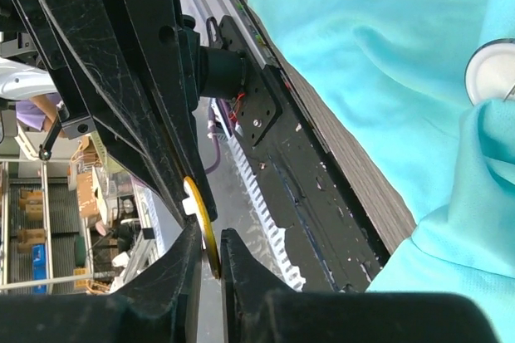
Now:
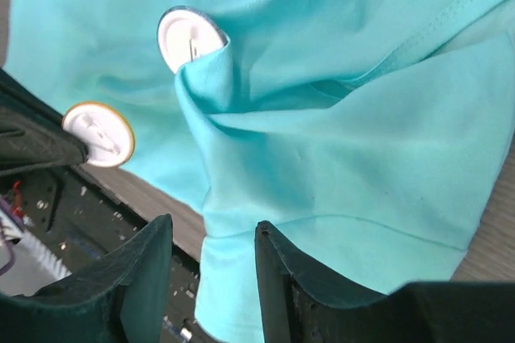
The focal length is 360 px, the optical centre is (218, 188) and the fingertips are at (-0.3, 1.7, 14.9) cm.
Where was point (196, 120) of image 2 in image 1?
[471, 161]
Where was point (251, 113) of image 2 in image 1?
out of view
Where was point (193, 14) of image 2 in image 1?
out of view
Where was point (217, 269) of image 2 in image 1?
[407, 273]
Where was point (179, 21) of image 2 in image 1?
out of view
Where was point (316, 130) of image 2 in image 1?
out of view
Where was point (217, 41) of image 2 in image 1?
out of view
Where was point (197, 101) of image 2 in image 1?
[483, 140]
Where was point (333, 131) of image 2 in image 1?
out of view
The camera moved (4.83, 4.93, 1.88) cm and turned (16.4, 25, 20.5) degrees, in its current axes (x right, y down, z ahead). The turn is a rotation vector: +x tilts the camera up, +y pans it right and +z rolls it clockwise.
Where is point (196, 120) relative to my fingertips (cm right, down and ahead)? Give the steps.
In image 1: (471, 161)
Lens distortion: small
With the camera's turn undone = (471, 161) rotated by (-16.4, -25, -20.5) degrees = (280, 213)
Disparity in y = 213 - 120 = 93 px
Pixels from centre = 213 - 188 = 25 px
Depth = (focal length * move down - pixels from centre * move ahead) / disparity = (360 * 4.93 - 25 * 1.88) / 93 = (1774.8 - 47) / 93 = 1727.8 / 93 = 18.6 cm
Right of the camera = (x - centre x) * depth / focal length = (196 - 218) * 18.6 / 360 = -1.1 cm
Down from the camera = (y - centre y) * depth / focal length = (120 - 188) * 18.6 / 360 = -3.5 cm
From the fingertips = (right, down, depth) - fingertips = (-1.1, -3.5, 18.6) - (-0.3, 1.7, 14.9) = (-0.8, -5.2, 3.7) cm
Between the fingers? no
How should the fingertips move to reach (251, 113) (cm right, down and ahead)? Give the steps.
In image 1: out of view, so can't triangulate
Estimated depth ≈ 18.8 cm
Right of the camera = (x - centre x) * depth / focal length = (251 - 218) * 18.8 / 360 = 1.7 cm
Down from the camera = (y - centre y) * depth / focal length = (113 - 188) * 18.8 / 360 = -3.9 cm
From the fingertips = (right, down, depth) - fingertips = (1.7, -3.9, 18.8) - (-0.3, 1.7, 14.9) = (2.0, -5.6, 3.9) cm
Between the fingers? no
